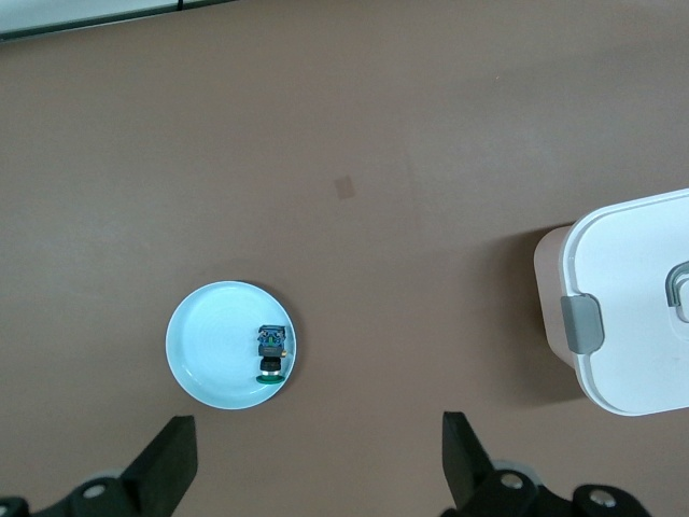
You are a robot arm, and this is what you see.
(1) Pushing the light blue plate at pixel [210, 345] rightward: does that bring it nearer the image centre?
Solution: Yes
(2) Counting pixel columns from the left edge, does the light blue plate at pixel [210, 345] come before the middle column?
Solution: Yes
